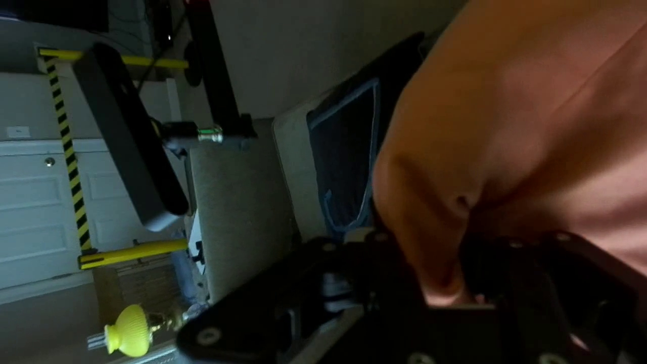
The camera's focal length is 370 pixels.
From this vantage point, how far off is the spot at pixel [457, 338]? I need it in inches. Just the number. 3.4
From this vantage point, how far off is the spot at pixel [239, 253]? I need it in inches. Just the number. 51.6
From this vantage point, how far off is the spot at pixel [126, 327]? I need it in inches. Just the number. 58.2
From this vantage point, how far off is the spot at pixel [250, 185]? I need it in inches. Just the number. 52.4
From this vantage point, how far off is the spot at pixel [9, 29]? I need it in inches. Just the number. 108.4
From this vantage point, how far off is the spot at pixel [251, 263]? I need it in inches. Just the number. 51.6
